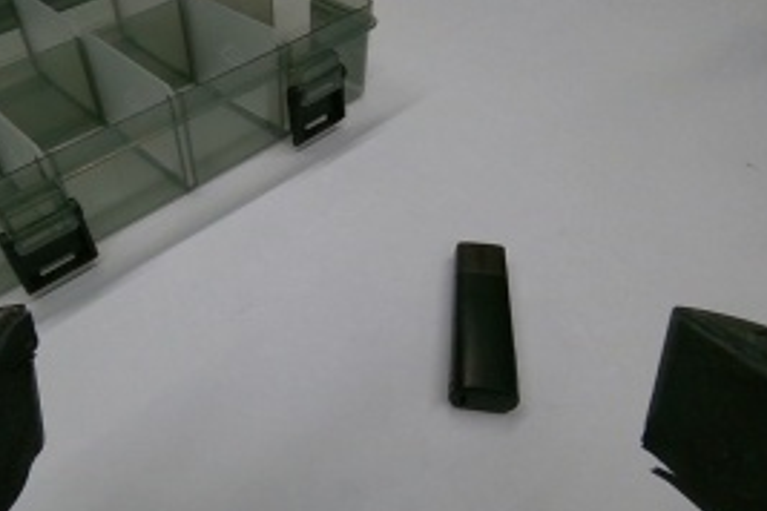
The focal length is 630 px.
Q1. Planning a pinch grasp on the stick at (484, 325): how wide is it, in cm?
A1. 1.8 cm

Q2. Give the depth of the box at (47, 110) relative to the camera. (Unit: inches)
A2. 10.4 in

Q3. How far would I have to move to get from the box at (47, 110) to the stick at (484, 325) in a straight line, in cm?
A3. 20.2 cm

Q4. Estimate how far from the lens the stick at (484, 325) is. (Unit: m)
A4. 0.183 m

